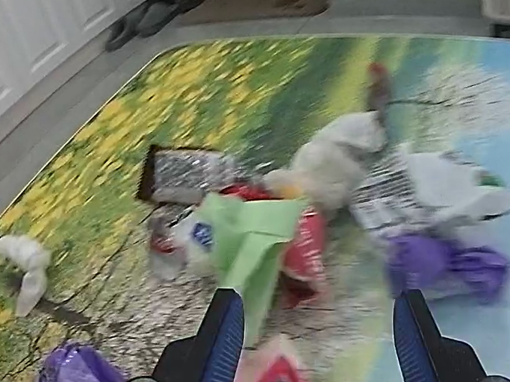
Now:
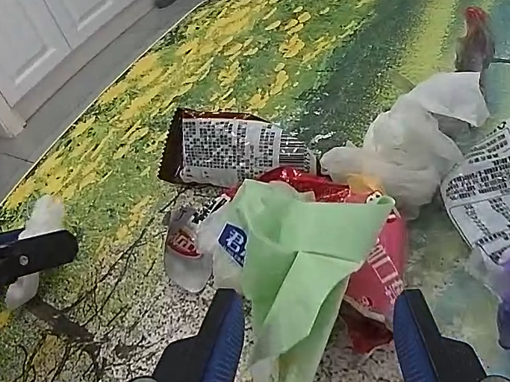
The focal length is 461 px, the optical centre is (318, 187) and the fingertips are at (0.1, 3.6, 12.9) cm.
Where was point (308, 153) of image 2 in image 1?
[252, 176]
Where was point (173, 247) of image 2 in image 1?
[153, 247]
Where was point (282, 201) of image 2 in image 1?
[236, 203]
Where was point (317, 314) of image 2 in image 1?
[261, 277]
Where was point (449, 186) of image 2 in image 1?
[355, 194]
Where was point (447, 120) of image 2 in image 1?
[353, 147]
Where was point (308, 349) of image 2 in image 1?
[255, 305]
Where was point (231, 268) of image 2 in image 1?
[201, 254]
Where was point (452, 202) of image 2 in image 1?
[357, 205]
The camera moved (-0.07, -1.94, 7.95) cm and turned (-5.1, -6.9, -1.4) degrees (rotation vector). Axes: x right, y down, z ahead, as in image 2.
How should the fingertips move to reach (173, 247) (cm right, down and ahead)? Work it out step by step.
Match in image 1: (153, 247)
Lens distortion: small
With the camera's turn undone = (153, 247) rotated by (5.1, 6.9, 1.4) degrees = (213, 201)
Shift in y = 201 - 247 = -46 px
Pixels from centre = 201 - 187 = 14 px
Depth = (focal length * move down - pixels from centre * move ahead) / shift = (461 * (-1.94) - 14 * 7.95) / (-46) = (-894.34 - 111.3) / (-46) = -1005.64 / (-46) = 21.9 cm
Right of the camera: about -7.2 cm
Down from the camera: about 2.9 cm
From the fingertips = (right, down, depth) - fingertips = (-7.2, 2.9, 21.9) - (0.1, 3.6, 12.9) = (-7.3, -0.7, 9.0) cm
Between the fingers? no
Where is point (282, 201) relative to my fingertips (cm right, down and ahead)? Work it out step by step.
Match in image 1: (236, 203)
Lens distortion: small
With the camera's turn undone = (236, 203) rotated by (5.1, 6.9, 1.4) degrees = (292, 161)
Shift in y = 161 - 201 = -40 px
Pixels from centre = 161 - 187 = -26 px
Depth = (focal length * move down - pixels from centre * move ahead) / shift = (461 * (-1.94) - (-26) * 7.95) / (-40) = (-894.34 - (-206.7)) / (-40) = -687.64 / (-40) = 17.2 cm
Right of the camera = (x - centre x) * depth / focal length = (282 - 318) * 17.2 / 461 = -1.3 cm
Down from the camera = (y - centre y) * depth / focal length = (201 - 187) * 17.2 / 461 = 0.5 cm
From the fingertips = (right, down, depth) - fingertips = (-1.3, 0.5, 17.2) - (0.1, 3.6, 12.9) = (-1.4, -3.1, 4.3) cm
Between the fingers? no
